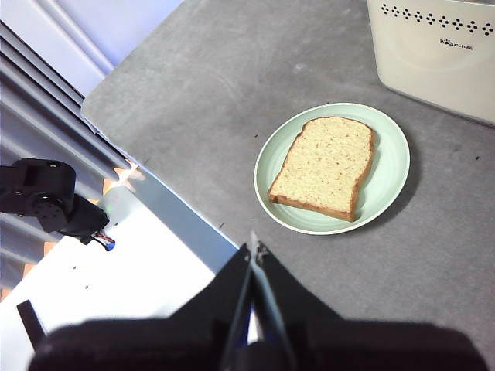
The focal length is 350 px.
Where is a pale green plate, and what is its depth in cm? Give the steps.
Location: (390, 165)
Opposite edges: (254, 188), (409, 150)
Apparent size = √((409 − 254)² + (188 − 150)²) = 160 px
Real size ≈ 19.6 cm
Depth = focal length × real size / apparent size = 350 × 19.6 / 160 = 42.9 cm
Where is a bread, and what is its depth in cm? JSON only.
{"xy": [329, 164], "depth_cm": 44.7}
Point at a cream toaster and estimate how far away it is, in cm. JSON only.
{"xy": [433, 46], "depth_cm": 36.0}
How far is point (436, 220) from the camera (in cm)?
38.2
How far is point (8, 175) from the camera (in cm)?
43.7
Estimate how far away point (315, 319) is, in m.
0.079
